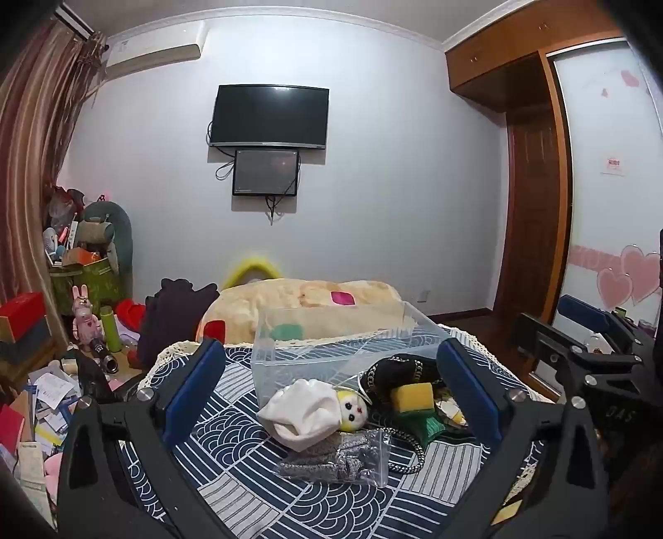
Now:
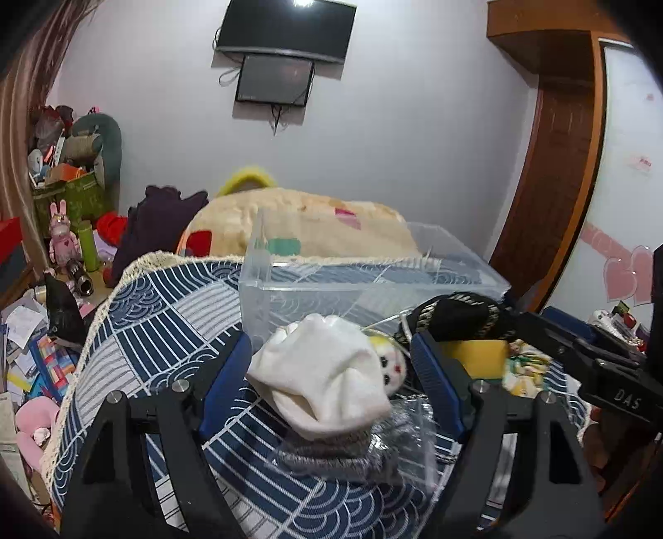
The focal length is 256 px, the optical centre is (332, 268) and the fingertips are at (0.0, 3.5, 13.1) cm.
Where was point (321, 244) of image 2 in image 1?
[323, 324]
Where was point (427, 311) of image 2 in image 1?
[372, 370]
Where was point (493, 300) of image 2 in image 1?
[421, 356]
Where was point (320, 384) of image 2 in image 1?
[301, 417]
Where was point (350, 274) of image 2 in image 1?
[337, 350]
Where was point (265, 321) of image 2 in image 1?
[272, 388]
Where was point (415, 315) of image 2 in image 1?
[366, 374]
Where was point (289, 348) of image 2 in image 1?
[285, 400]
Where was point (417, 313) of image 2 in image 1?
[367, 372]
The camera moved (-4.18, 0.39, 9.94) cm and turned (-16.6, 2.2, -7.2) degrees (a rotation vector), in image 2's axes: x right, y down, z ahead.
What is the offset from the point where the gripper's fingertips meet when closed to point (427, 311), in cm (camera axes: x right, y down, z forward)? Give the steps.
In image 1: (372, 370)
Lens distortion: small
Without the rotation = (372, 370) rotated by (16.6, -2.2, 7.2) degrees = (352, 294)
Shift in x = 352 - 427 = -75 px
Pixels from centre = 352 - 332 = 20 px
Depth = (focal length × move right - pixels from centre × move ahead) / shift = (256 × (-4.18) - 20 × 9.94) / (-75) = (-1070.08 - 198.8) / (-75) = -1268.88 / (-75) = 16.9 cm
Right of the camera ≈ 6.7 cm
Down from the camera ≈ 3.1 cm
From the fingertips = (right, down, depth) - fingertips = (6.7, 3.1, 16.9) - (0.0, 3.5, 13.1) = (6.7, -0.4, 3.8) cm
Between the fingers? no
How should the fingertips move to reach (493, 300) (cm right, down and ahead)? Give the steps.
In image 1: (421, 356)
Lens distortion: too large to triangulate
Estimated depth ≈ 14.8 cm
Right of the camera ≈ 11.0 cm
Down from the camera ≈ 2.2 cm
From the fingertips = (right, down, depth) - fingertips = (11.0, 2.2, 14.8) - (0.0, 3.5, 13.1) = (11.0, -1.3, 1.7) cm
Between the fingers? no
